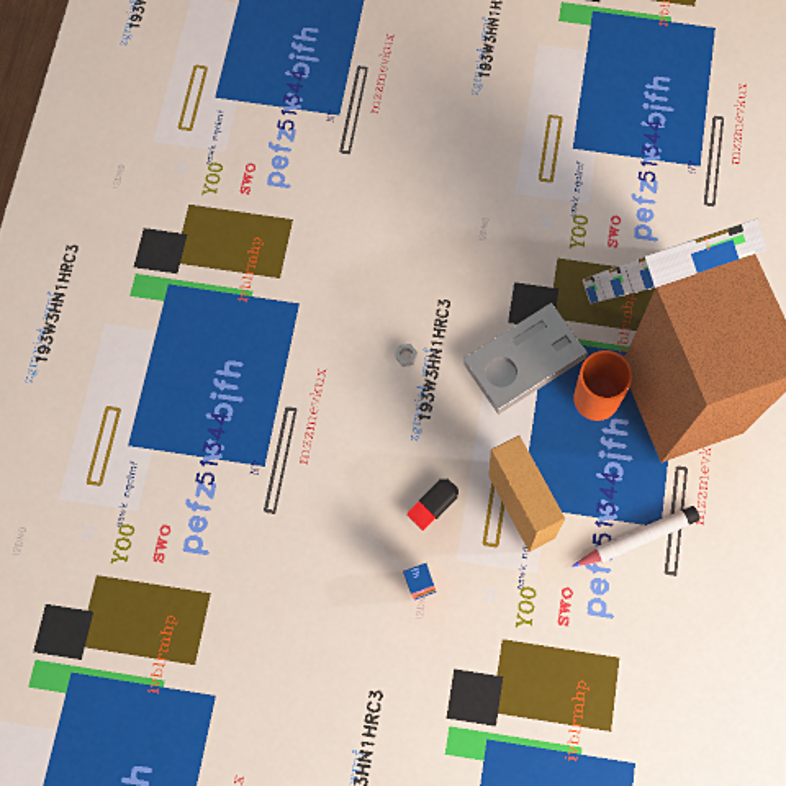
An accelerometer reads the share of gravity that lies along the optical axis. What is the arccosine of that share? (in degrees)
16 deg

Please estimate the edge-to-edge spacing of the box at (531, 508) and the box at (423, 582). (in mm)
91mm

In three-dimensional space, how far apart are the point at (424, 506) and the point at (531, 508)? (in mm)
141mm

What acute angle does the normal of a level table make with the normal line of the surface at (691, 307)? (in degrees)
0 deg

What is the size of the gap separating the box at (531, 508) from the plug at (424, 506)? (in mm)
32mm

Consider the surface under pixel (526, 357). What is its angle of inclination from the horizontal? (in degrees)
0 deg

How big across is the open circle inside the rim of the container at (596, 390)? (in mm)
42mm

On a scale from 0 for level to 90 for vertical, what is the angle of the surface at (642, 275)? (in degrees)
89 deg

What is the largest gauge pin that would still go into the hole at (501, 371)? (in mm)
31mm

